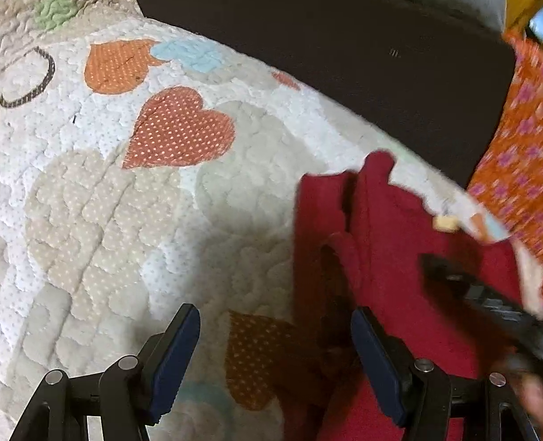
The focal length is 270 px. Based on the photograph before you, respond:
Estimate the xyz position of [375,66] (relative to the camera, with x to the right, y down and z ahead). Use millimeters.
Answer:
(138, -210, 309)

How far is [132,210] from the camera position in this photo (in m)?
0.169

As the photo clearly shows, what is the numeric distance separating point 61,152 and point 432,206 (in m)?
0.395

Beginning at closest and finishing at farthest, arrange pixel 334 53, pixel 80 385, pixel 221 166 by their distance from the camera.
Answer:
pixel 80 385
pixel 221 166
pixel 334 53

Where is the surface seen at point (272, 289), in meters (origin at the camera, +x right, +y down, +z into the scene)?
(0.001, 0.048, 0.186)

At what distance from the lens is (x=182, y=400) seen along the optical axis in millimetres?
129

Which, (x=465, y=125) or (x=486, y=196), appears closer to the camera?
(x=465, y=125)

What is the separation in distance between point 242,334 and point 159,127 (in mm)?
172

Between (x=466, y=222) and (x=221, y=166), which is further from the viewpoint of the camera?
(x=466, y=222)

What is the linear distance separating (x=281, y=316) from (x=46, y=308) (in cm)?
15.7

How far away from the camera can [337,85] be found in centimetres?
34.0

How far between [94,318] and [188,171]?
0.404 feet

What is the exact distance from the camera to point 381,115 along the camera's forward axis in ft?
1.159

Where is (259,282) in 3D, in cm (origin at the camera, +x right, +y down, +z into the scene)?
(-0.9, 4.2, 18.4)

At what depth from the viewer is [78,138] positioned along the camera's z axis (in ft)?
0.557

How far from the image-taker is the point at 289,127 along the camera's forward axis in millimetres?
260

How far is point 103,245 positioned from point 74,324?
0.176 feet

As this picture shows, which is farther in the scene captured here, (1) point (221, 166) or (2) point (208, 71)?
(2) point (208, 71)

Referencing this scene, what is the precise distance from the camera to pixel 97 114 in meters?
0.185

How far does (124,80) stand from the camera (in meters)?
0.210

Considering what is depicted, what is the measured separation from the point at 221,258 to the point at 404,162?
28.0 centimetres

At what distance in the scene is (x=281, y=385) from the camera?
153 millimetres

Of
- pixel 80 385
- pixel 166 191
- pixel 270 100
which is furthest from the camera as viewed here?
pixel 270 100
